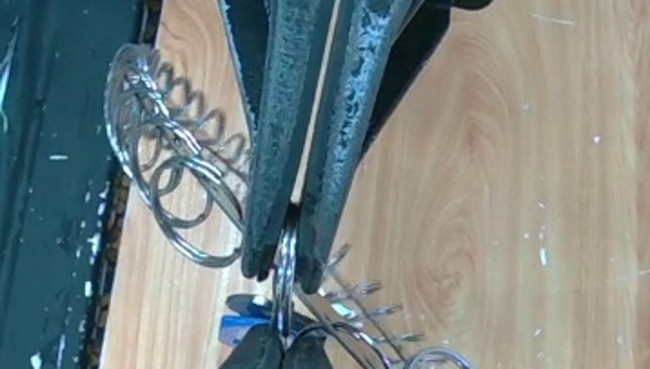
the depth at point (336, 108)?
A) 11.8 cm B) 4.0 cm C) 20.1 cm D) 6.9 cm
A)
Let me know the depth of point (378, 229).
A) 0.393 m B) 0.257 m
A)
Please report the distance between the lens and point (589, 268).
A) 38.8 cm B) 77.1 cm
A)
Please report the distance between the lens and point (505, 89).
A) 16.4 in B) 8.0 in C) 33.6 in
A)
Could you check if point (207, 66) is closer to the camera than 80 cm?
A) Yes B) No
A)
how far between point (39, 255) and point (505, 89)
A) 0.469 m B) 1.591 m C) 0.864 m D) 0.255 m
D)
